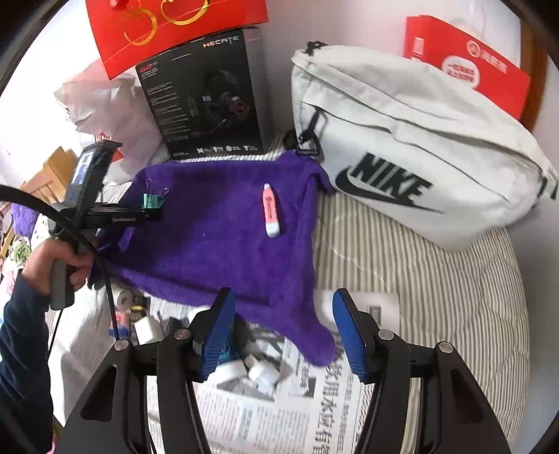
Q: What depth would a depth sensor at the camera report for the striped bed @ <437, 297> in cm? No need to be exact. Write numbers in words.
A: Twenty centimetres
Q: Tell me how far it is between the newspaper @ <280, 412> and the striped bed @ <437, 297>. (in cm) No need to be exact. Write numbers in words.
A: Twenty-one centimetres
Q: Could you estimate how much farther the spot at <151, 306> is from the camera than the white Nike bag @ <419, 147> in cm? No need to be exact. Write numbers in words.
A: Five centimetres
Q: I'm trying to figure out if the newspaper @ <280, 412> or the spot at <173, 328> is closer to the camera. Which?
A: The newspaper @ <280, 412>
